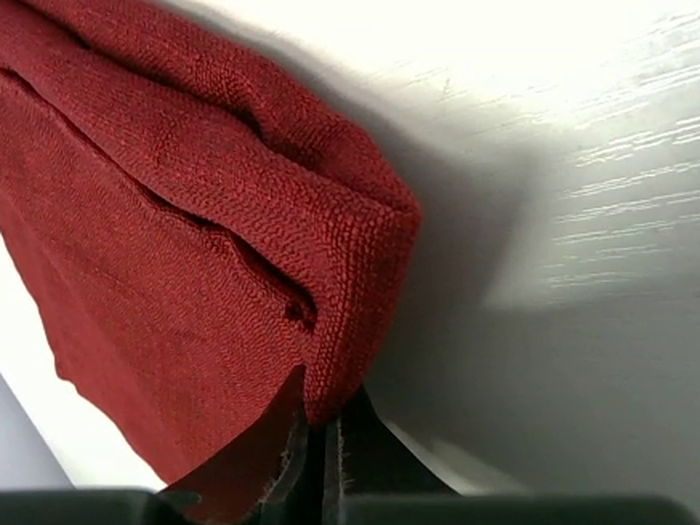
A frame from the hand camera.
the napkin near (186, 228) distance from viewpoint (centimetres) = 14
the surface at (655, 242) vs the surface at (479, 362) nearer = surface at (655, 242)
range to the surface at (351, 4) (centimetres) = 10
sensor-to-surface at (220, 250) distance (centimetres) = 14
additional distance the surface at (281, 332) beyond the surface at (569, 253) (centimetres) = 4
